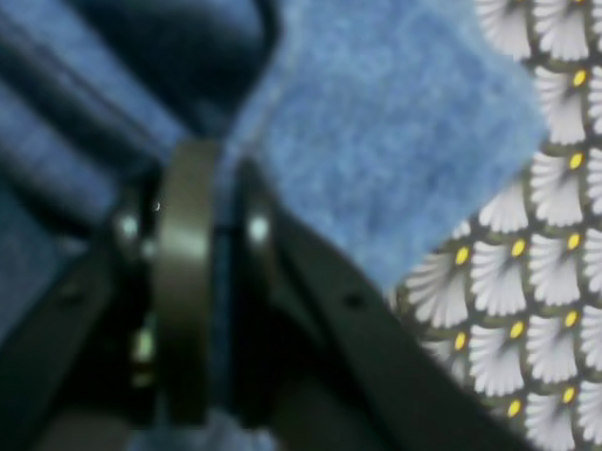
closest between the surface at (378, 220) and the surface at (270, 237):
surface at (270, 237)
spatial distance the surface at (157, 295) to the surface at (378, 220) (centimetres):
8.2
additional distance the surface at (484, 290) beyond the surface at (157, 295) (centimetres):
14.0
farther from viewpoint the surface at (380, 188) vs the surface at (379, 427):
surface at (380, 188)
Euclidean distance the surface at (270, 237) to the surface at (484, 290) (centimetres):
15.0
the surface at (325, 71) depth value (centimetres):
14.4
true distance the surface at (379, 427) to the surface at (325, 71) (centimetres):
9.6
